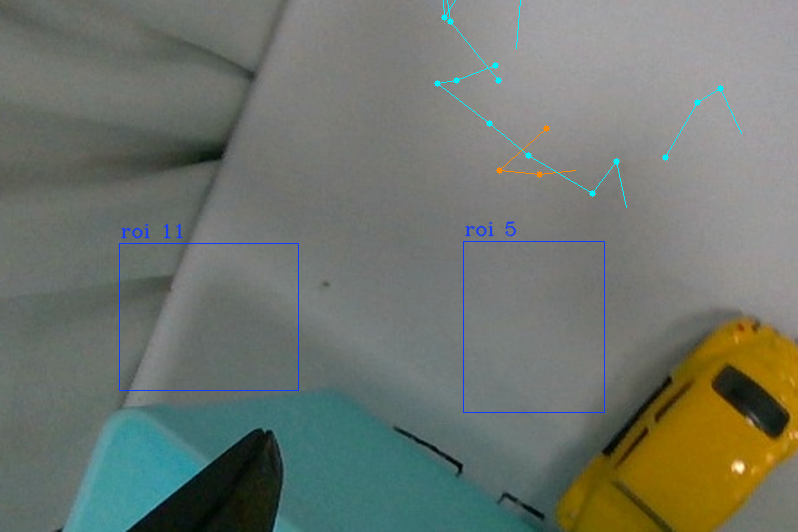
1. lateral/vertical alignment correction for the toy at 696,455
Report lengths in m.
Move 0.055 meters to the right and 0.090 meters down.
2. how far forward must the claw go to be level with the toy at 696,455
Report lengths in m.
0.090 meters along the approach axis.
